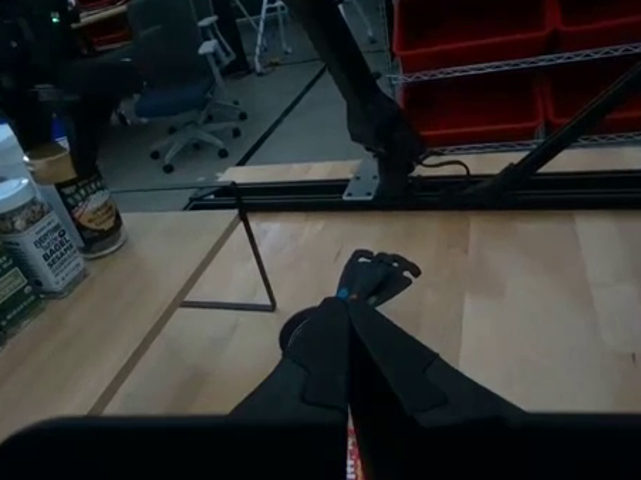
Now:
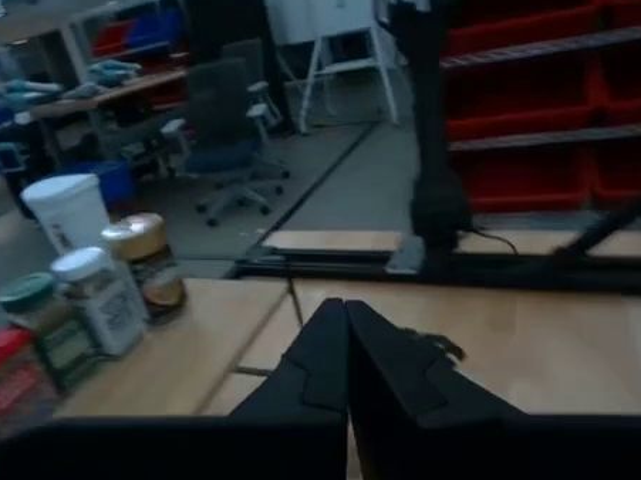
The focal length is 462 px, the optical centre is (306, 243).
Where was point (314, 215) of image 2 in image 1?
[273, 155]
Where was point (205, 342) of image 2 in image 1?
[152, 274]
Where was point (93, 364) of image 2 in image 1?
[33, 302]
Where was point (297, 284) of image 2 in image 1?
[251, 216]
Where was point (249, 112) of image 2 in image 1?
[200, 49]
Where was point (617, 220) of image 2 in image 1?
[566, 136]
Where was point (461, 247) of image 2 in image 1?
[416, 172]
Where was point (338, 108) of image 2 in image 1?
[294, 45]
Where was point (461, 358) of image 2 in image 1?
[416, 275]
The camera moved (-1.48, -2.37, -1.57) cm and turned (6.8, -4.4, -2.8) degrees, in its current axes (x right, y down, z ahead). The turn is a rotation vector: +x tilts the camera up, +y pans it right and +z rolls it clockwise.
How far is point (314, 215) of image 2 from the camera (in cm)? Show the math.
Match in image 1: (273, 155)
Lens distortion: small
With the camera's turn undone = (273, 155) rotated by (-6.8, 4.4, 2.8) degrees = (312, 210)
Shift in y = 210 - 215 = -5 px, too small to triangulate
Depth ≈ 312.4 cm
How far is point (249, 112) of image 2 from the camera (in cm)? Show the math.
Match in image 1: (200, 49)
Lens distortion: small
With the camera's turn undone = (200, 49) rotated by (-6.8, 4.4, 2.8) degrees = (248, 109)
Shift in y = 109 - 112 = -3 px, too small to triangulate
Depth ≈ 326.3 cm
